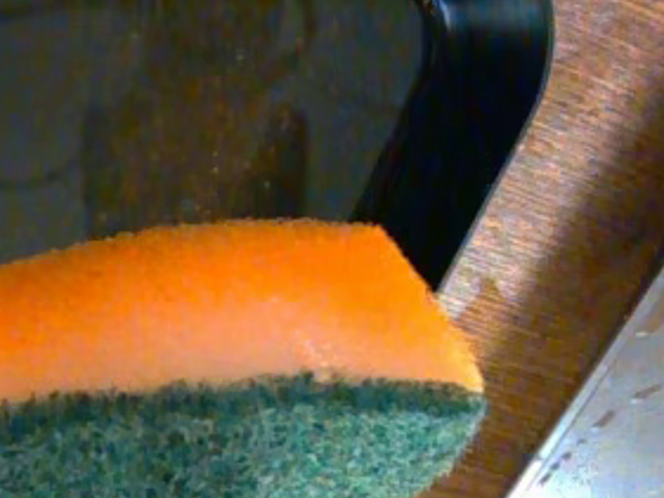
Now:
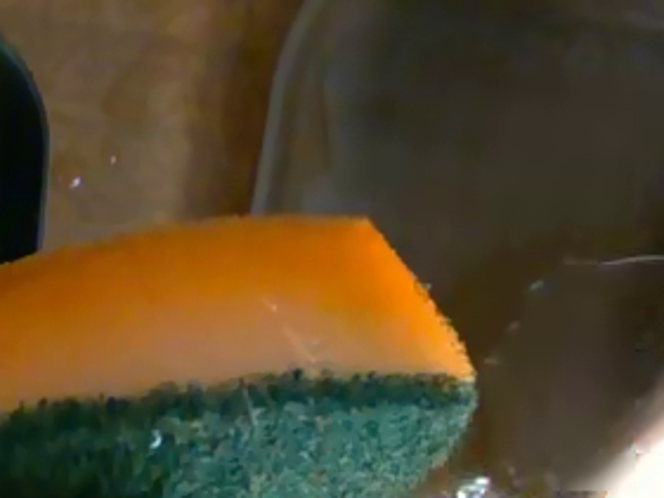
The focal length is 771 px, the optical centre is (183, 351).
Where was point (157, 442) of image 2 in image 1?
moved
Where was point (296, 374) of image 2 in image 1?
moved
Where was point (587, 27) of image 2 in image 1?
out of view
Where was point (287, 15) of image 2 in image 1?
out of view
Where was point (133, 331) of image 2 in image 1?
moved
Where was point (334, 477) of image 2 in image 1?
on the gripper
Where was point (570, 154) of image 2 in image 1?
out of view
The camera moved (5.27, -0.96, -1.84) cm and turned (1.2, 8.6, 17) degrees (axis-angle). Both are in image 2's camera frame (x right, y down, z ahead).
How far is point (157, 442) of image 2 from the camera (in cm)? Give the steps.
Match in image 1: it moved, so can't triangulate
Depth ≈ 6.5 cm
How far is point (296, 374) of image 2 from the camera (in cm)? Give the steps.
Match in image 1: it moved, so can't triangulate
Depth ≈ 6.6 cm
